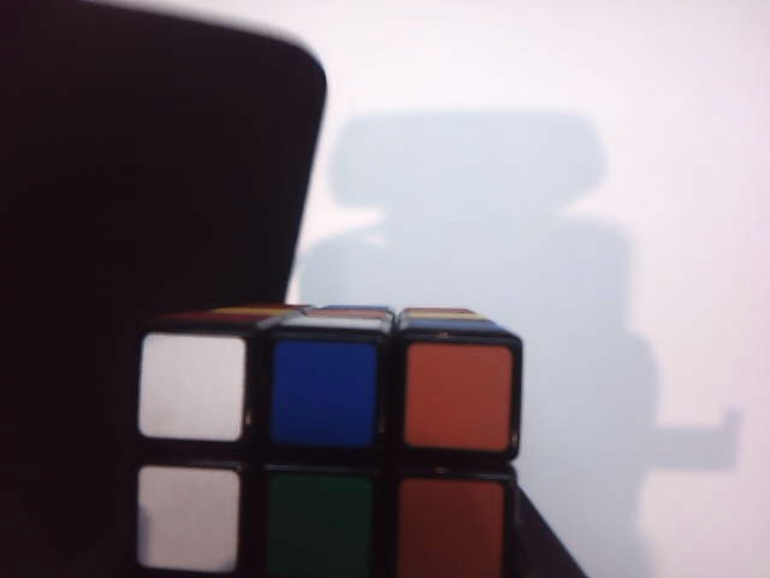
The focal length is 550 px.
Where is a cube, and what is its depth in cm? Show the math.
Location: (458, 412)
Opposite edges: (398, 385), (520, 386)
Apparent span = sqrt((520 - 398)**2 + (386 - 385)**2) = 122 px
Actual span ~ 1.7 cm
Distance = focal length * actual span / apparent span = 550 * 1.7 / 122 = 7.7 cm
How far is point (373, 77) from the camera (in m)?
0.173
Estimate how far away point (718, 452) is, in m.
0.175
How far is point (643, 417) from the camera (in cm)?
17.6
